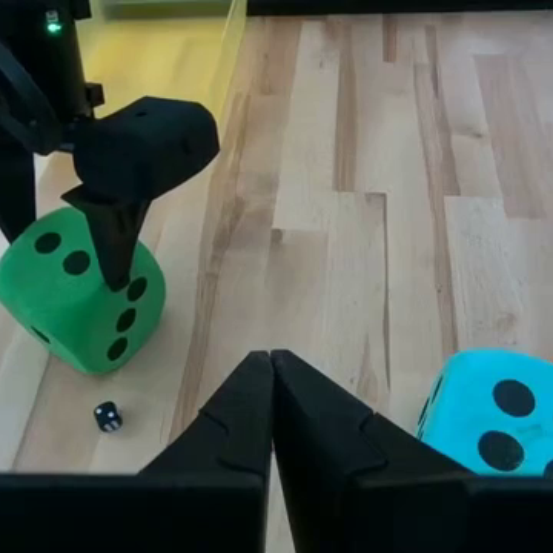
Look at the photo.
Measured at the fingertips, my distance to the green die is 20.0 centimetres.
